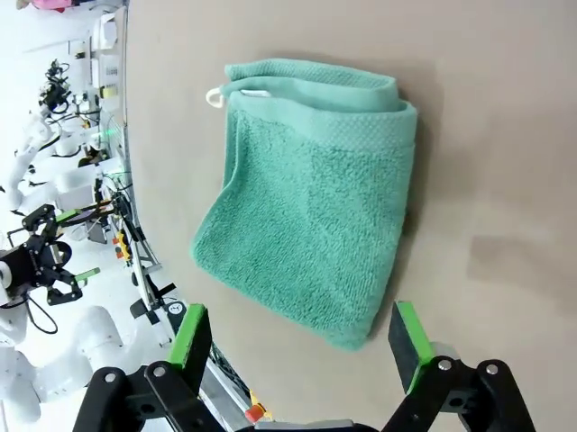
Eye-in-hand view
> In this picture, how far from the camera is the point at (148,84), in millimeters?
Approximately 497 millimeters
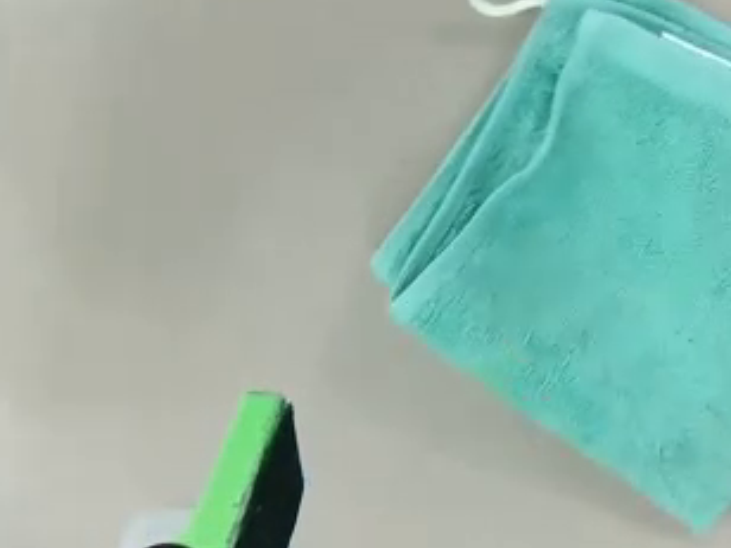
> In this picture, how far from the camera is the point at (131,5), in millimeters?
Approximately 423 millimeters
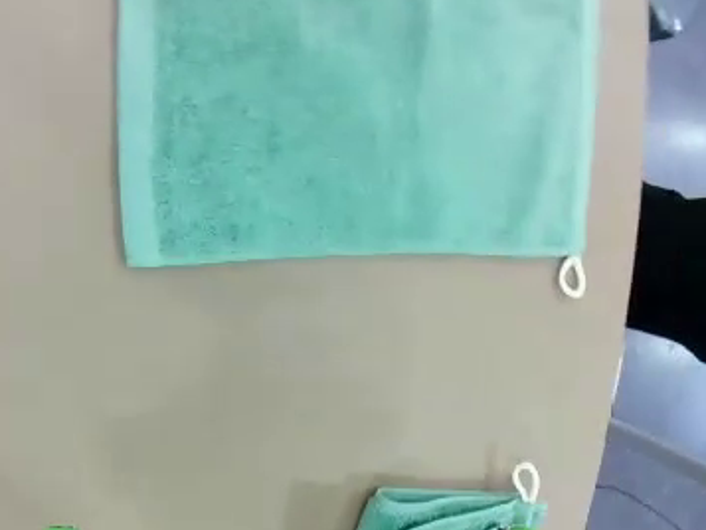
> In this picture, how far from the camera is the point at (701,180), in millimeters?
Approximately 2224 millimeters
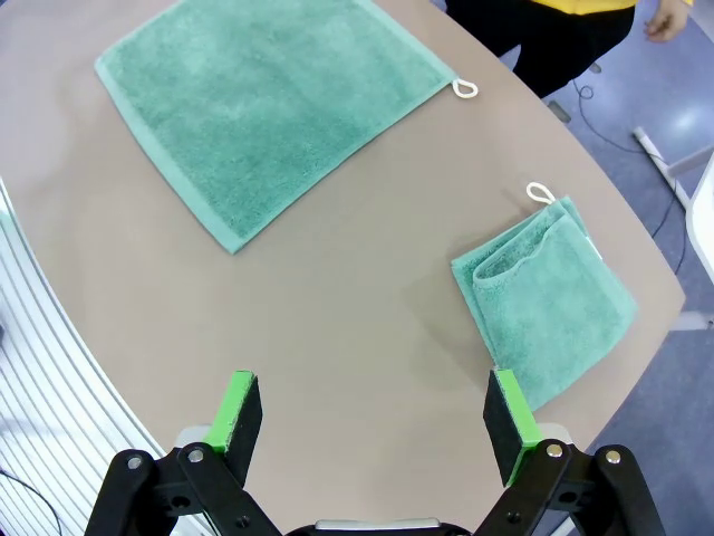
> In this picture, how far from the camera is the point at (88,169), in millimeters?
Approximately 395 millimeters
